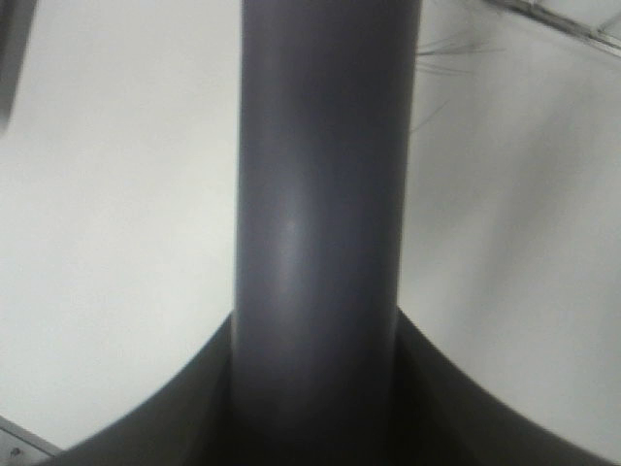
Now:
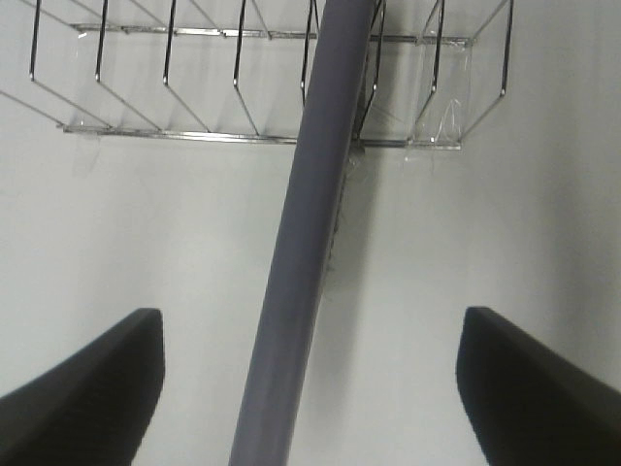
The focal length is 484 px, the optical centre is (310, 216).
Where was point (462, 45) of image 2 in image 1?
out of view
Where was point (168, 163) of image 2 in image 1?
[572, 86]
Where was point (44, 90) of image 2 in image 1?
out of view
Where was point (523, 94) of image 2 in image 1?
out of view
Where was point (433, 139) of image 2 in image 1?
out of view
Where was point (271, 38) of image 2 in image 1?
out of view
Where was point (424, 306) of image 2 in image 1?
out of view
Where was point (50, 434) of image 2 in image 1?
on the gripper
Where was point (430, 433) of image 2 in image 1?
out of view
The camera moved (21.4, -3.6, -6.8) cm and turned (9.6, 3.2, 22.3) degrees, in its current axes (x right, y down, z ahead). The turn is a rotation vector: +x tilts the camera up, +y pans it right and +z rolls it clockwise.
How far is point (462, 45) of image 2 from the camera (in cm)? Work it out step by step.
Same point in image 1: out of view, so can't triangulate
Estimated depth ~ 36.8 cm
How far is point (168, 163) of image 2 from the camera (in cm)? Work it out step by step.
Same point in image 1: (572, 86)
Lens distortion: small
Without the rotation = (572, 86) rotated by (-9.6, -3.2, -22.3) degrees = (479, 93)
Disparity in x = 479 - 168 = 311 px
Pixels from centre = 479 - 310 = 169 px
Depth = (focal length * move right - pixels from centre * move ahead) / disparity = (484 * 21.4 - 169 * (-6.8)) / 311 = (10357.6 - (-1149.2)) / 311 = 11506.8 / 311 = 37.0 cm
